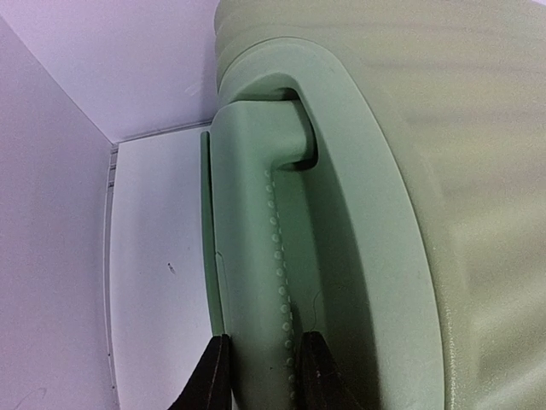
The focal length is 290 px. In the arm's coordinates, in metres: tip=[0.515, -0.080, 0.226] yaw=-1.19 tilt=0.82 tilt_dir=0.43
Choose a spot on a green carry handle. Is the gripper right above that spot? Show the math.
Green carry handle: pixel (258, 137)
Where the gripper would land: (263, 350)
Gap right in the image ≈ -0.001 m
Gap up in the image ≈ 0.074 m
Image right, in the arm's axes = (cos(yaw), sin(yaw)) = (cos(-1.19), sin(-1.19)) = (0.372, -0.928)
Image up, in the arm's axes = (-sin(yaw), cos(yaw)) = (0.928, 0.372)
Move = gap right * image right + gap up * image up = -0.001 * (0.372, -0.928) + 0.074 * (0.928, 0.372) = (0.068, 0.028) m
New position = tip + move = (0.515, -0.080) + (0.068, 0.028) = (0.583, -0.052) m
Length of the move = sqrt(0.068^2 + 0.028^2) = 0.074 m
Lined up (within 0.02 m)? 0.074 >= 0.02, so no
